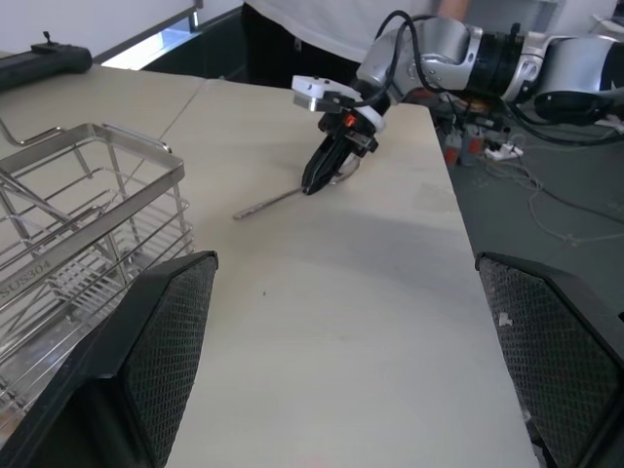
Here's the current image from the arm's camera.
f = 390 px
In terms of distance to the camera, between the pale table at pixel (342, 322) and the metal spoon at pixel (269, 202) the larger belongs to the metal spoon.
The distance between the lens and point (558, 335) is 2.8 inches.
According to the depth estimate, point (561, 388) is 2.7 inches from the camera.
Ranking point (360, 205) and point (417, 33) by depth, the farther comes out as point (360, 205).
